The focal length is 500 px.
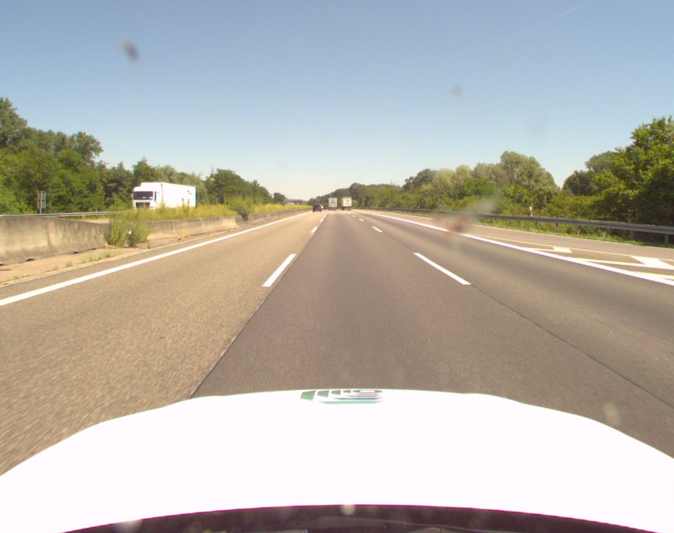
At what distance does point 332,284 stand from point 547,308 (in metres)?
3.85

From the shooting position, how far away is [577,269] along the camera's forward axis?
37.4ft

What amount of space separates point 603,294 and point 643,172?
61.6 feet

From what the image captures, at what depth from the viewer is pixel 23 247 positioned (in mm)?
13191

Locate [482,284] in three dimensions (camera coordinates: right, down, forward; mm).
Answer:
(2634, 285, 9293)

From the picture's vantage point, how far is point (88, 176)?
231ft

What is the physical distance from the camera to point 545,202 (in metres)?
39.8

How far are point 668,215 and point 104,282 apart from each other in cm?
2319

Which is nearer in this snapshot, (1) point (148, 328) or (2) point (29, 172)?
(1) point (148, 328)

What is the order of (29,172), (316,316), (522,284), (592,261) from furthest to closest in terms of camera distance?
(29,172)
(592,261)
(522,284)
(316,316)

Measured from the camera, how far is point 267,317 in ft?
22.6

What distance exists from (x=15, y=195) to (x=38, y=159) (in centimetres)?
414

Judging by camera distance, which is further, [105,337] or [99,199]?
[99,199]

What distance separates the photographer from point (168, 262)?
13.6m

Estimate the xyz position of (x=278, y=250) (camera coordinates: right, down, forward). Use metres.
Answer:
(-1.94, -0.56, 16.46)

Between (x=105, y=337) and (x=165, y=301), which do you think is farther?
(x=165, y=301)

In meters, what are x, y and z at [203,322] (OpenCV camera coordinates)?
(-1.74, 0.68, 6.65)

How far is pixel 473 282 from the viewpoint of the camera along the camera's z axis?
31.6ft

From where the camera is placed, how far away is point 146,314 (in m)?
7.15

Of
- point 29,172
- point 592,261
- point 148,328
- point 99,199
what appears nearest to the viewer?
point 148,328

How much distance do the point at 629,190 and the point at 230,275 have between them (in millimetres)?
21857

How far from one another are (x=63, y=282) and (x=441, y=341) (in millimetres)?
7862

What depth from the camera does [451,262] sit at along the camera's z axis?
1289 centimetres
